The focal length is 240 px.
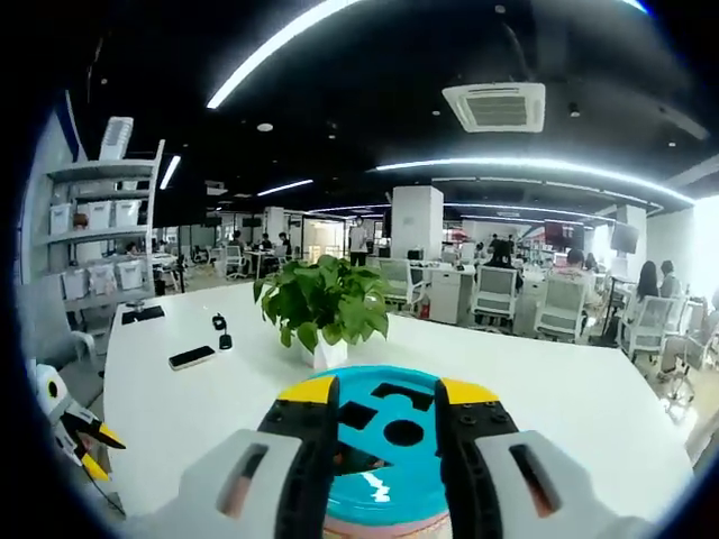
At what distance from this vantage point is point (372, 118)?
8.246 ft

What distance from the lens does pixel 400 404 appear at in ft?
0.695

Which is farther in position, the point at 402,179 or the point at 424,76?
the point at 402,179

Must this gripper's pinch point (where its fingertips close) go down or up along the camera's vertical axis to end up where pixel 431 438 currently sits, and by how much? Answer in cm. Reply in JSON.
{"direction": "down", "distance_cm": 8.5}

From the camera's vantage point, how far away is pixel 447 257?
485.4 centimetres

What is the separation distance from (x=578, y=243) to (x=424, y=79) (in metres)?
2.652

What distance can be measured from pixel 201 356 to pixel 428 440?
69.5 centimetres

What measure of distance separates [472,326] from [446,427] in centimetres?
319.5

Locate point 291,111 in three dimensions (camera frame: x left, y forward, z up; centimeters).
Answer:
(106.6, 226.3, 200.6)

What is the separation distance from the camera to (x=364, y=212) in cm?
526.1

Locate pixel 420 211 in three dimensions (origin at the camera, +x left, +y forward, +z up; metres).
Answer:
(-0.893, 4.757, 1.304)

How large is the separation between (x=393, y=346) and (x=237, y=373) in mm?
509

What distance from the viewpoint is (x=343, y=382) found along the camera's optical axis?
0.244 metres

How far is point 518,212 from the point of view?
5.045 m

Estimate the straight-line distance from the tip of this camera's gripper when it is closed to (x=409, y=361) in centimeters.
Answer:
59.5

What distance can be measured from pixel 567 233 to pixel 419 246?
2.958 metres

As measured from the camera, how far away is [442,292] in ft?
10.481

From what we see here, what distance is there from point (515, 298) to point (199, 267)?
7.095 m

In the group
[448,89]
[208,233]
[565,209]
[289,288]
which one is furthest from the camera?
[208,233]

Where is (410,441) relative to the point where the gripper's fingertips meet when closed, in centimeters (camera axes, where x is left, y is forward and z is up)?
(-1.6, 3.1, -8.4)

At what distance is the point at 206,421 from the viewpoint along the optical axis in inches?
12.27

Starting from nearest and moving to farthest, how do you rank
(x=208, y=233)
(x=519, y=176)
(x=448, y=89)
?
1. (x=448, y=89)
2. (x=519, y=176)
3. (x=208, y=233)

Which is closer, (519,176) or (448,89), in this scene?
(448,89)

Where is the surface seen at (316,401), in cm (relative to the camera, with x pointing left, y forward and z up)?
(2.4, 8.2, -5.0)

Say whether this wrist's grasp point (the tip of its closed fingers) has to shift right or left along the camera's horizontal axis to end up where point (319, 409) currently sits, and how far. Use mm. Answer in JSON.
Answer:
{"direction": "left", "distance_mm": 33}

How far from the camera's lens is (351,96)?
80.05 inches

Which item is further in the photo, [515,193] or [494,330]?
[515,193]
